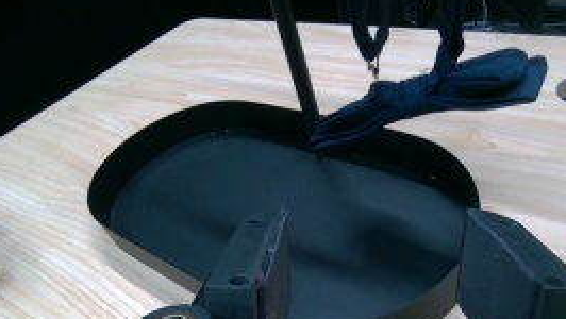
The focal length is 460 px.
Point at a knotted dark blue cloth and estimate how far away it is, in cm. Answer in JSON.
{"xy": [492, 81], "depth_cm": 19.1}
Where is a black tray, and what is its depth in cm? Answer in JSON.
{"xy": [220, 164], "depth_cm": 37.6}
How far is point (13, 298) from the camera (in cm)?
31.7
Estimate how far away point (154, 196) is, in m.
0.366
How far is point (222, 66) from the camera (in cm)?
52.1
